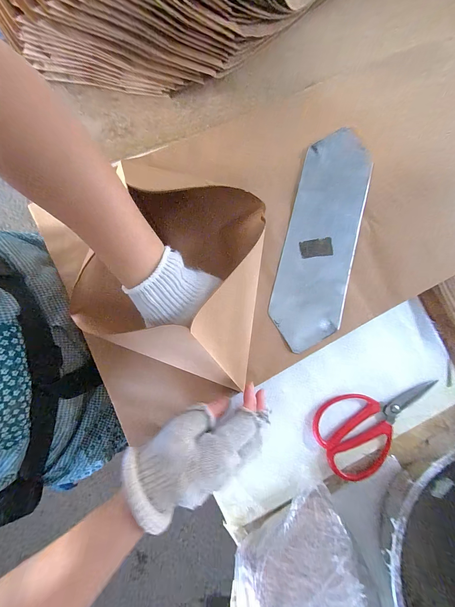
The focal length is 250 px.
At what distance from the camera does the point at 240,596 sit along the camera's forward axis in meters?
0.261

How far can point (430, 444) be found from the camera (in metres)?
0.334

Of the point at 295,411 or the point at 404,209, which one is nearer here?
the point at 295,411

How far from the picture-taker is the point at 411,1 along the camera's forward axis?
18.41 inches

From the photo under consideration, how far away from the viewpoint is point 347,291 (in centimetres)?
35.6

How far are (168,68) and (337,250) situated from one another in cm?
36.4

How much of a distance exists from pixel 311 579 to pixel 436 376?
291 mm

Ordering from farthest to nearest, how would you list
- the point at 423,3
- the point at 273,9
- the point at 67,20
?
1. the point at 423,3
2. the point at 273,9
3. the point at 67,20

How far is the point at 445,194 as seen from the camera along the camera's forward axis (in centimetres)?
38.3

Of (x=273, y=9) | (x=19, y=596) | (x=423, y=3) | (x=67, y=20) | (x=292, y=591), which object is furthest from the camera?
(x=423, y=3)

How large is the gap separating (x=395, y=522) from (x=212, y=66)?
0.615 m

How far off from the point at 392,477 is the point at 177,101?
0.633m

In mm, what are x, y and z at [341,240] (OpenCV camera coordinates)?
(165, -91, 364)

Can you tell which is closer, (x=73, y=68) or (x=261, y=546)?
(x=261, y=546)

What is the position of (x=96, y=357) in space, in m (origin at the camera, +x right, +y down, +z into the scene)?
(-0.169, 0.070, 0.325)

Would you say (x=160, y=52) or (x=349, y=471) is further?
(x=160, y=52)

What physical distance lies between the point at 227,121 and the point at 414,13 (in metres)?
0.415

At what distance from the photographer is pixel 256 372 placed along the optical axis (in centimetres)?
32.9

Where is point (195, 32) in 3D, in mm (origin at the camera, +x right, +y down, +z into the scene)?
(-43, -364, 337)

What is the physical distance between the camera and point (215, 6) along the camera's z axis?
0.312 m

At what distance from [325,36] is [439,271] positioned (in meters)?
0.491

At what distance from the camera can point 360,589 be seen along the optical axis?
24.4cm

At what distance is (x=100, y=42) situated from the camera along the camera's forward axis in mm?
334
